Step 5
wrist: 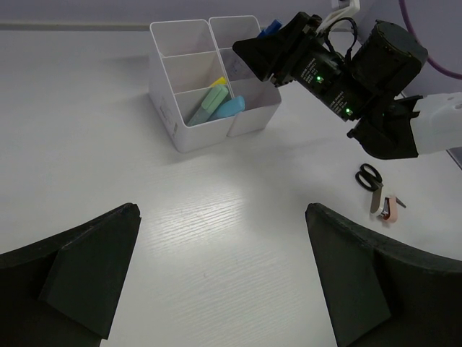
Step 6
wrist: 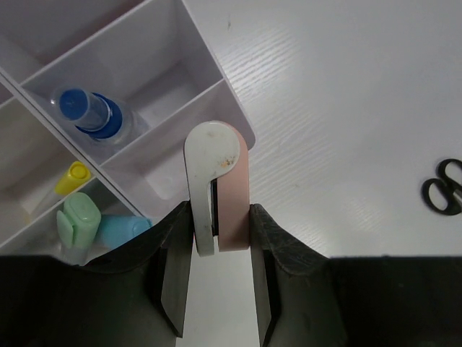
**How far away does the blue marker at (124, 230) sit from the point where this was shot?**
165 mm

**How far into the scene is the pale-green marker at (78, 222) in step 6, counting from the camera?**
156 mm

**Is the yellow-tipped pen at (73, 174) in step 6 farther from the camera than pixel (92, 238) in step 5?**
Yes

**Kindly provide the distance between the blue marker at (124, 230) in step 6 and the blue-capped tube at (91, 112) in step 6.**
72 mm

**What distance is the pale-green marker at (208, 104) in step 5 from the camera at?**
430 mm

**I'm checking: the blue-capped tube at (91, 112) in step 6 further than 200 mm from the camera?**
No

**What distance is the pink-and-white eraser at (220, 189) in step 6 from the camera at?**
130 mm

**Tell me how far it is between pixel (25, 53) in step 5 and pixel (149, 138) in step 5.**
259 mm

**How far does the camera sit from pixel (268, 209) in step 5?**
461 mm

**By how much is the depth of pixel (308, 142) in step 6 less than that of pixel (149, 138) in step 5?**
188 mm

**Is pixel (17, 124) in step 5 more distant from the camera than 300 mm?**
Yes

